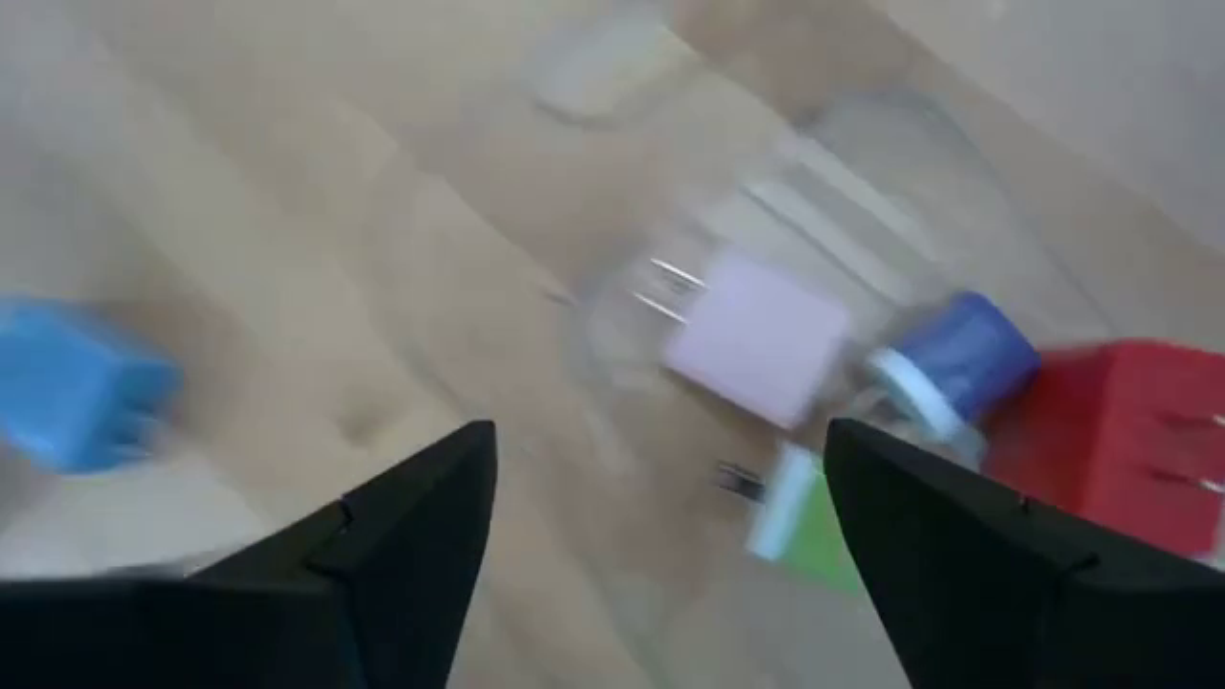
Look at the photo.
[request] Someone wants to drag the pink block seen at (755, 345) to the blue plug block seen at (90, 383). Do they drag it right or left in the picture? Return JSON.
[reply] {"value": "left"}
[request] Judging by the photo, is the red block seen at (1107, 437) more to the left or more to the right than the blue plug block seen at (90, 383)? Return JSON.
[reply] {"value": "right"}
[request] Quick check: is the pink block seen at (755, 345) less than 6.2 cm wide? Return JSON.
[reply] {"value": true}
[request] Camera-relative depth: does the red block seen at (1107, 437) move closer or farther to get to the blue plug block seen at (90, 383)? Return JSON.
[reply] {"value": "farther"}
